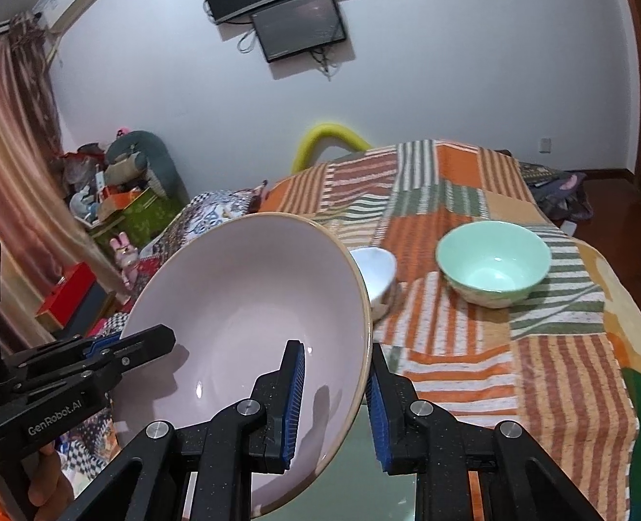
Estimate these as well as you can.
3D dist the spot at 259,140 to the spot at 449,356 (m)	1.53
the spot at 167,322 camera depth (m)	0.18
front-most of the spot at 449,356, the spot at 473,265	spot at 449,356
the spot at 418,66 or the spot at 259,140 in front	spot at 418,66
